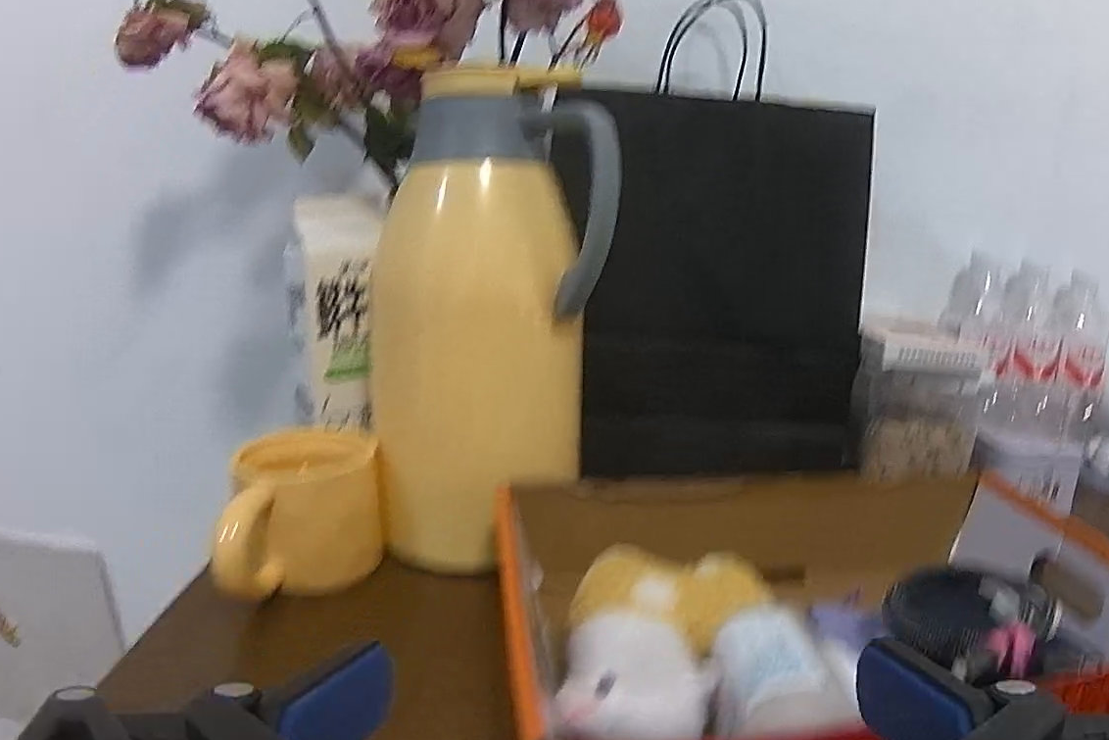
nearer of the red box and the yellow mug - the yellow mug
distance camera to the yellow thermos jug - 0.403 metres
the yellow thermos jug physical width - 0.129 metres
